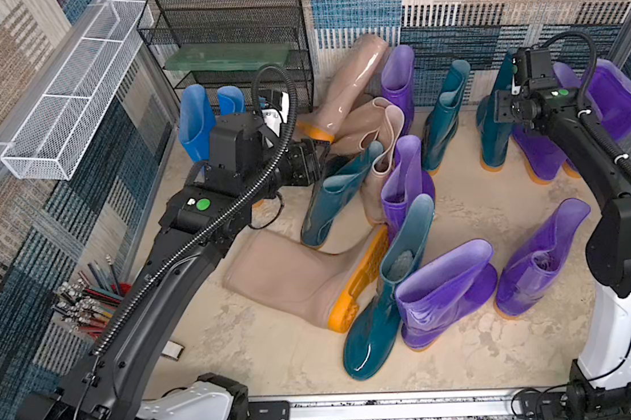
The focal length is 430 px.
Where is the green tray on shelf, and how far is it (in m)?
(185, 57), 1.005 m
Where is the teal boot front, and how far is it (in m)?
(373, 336), 0.792 m
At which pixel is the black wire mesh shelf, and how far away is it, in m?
(254, 41), 1.097 m
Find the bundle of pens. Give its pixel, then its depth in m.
(76, 301), 0.727 m
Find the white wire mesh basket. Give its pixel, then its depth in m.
(50, 143), 0.713 m
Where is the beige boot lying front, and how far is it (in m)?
(314, 287), 0.861 m
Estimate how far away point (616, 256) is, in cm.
53.1
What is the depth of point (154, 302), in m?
0.435
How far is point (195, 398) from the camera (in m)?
0.581
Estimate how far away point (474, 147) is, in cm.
113.6
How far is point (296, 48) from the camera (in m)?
1.118
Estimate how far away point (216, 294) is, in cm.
90.0
